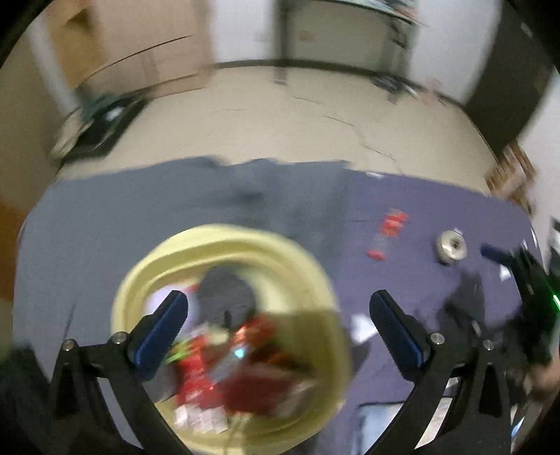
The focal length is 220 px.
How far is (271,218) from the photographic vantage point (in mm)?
271

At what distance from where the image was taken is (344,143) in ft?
3.675

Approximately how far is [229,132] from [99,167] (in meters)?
0.938

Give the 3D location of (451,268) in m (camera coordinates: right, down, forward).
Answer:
(0.289, 0.064, 0.253)

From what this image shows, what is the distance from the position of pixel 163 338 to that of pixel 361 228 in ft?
0.902

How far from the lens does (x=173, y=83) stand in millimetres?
1304

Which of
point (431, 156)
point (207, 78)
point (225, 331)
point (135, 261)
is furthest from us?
point (207, 78)

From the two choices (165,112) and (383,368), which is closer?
(383,368)

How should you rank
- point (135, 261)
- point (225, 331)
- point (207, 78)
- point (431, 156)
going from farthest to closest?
1. point (207, 78)
2. point (431, 156)
3. point (135, 261)
4. point (225, 331)

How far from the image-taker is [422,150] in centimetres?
113.2

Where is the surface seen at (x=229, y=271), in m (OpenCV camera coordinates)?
(-0.050, 0.047, 0.232)

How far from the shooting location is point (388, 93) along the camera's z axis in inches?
57.37

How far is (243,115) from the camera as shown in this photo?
3.961 ft

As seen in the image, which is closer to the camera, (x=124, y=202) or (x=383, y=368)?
(x=383, y=368)

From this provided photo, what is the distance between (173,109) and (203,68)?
0.427m

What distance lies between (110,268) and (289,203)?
298 mm

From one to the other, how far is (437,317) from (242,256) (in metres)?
0.299

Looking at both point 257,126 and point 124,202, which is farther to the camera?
point 257,126

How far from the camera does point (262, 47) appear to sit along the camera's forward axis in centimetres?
144.5

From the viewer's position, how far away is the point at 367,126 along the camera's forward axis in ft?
3.953

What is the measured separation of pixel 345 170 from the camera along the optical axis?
1.031 ft

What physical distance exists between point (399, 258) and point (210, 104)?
1.507 m

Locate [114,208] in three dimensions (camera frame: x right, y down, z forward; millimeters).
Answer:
(-285, -38, 302)
